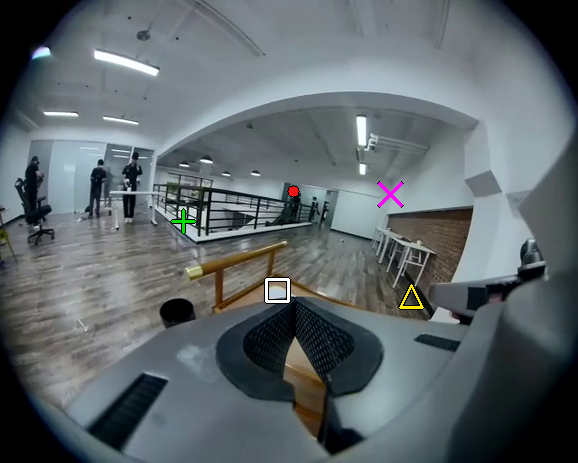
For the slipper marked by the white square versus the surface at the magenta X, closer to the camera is the slipper marked by the white square.
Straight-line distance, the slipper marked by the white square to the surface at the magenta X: 6.59 m.
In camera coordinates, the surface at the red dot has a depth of 6.22 m.
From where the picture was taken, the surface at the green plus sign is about 2.79 m away.
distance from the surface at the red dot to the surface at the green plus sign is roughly 4.64 m
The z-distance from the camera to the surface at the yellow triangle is 1.63 m.
